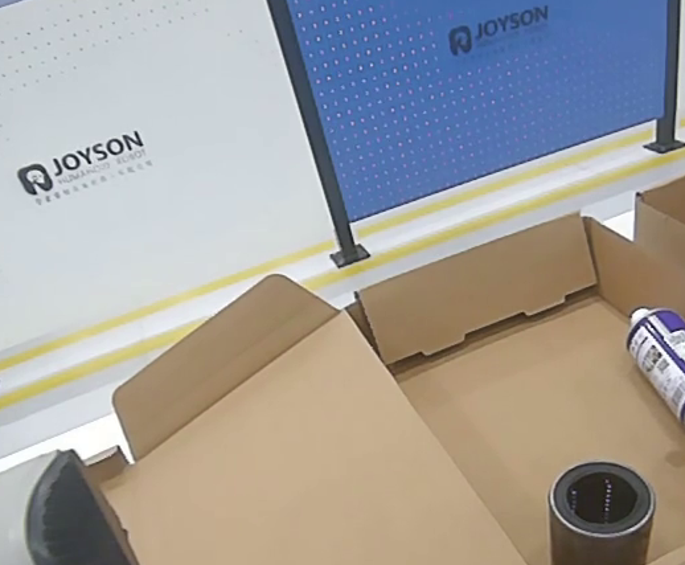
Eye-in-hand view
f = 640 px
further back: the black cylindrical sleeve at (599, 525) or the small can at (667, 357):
the small can
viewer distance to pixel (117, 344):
2458 mm
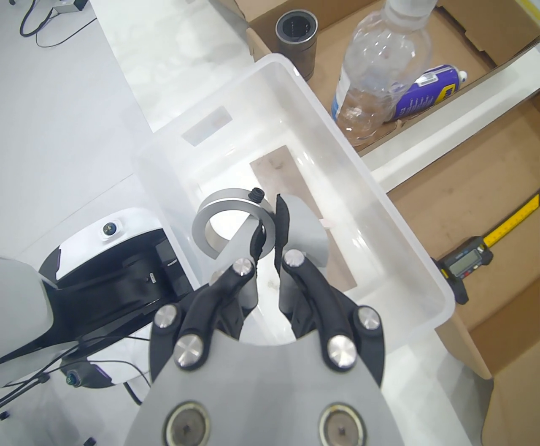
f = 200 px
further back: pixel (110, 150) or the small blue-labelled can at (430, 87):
pixel (110, 150)
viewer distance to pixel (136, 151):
211 mm
